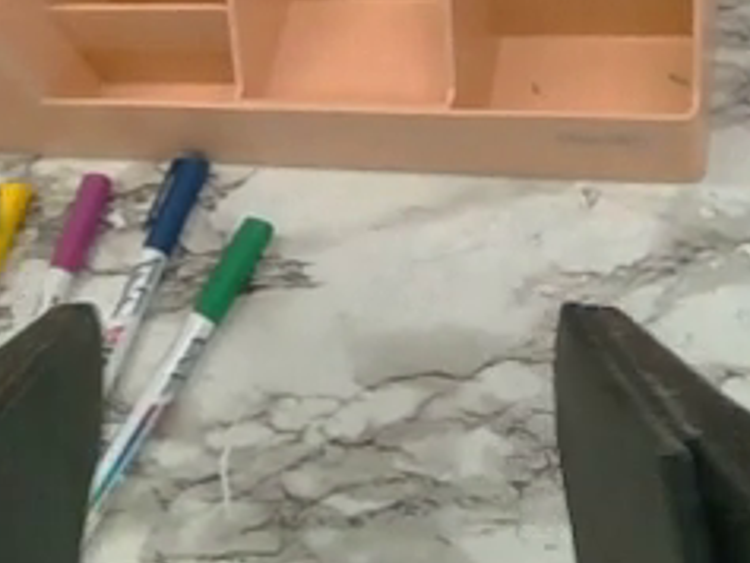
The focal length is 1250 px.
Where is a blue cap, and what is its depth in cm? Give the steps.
Position in the image: (185, 178)
Endpoints: (156, 247), (194, 157)
Size in pixels = sqrt((194 - 156)**2 + (247 - 157)**2) = 98 px
Physical size ~ 3.8 cm
Depth = focal length * physical size / size in pixels = 1250 * 3.8 / 98 = 48.5 cm
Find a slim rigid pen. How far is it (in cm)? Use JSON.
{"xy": [248, 241], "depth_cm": 45.6}
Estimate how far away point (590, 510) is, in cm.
12.5
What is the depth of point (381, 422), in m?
0.42
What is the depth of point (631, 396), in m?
0.11
